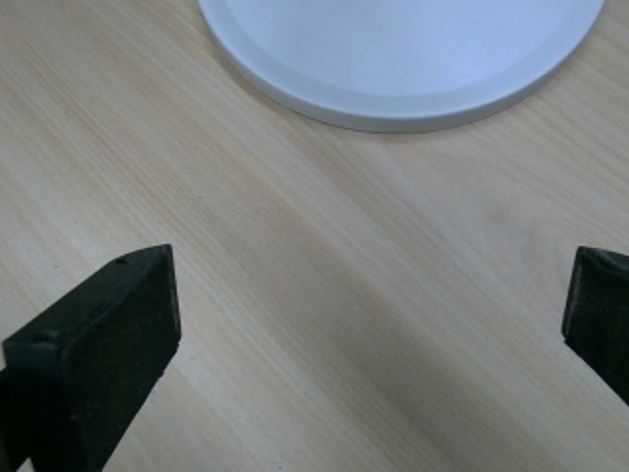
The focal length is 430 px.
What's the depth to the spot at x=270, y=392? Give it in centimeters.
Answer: The depth is 17.0 cm.
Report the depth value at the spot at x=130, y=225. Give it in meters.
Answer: Estimated at 0.194 m.
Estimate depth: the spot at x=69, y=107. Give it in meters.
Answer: Looks like 0.214 m.
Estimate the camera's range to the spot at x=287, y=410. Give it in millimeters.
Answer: Approximately 168 mm.
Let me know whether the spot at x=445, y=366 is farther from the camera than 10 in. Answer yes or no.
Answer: No.
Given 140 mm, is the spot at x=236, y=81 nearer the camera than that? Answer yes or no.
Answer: No.
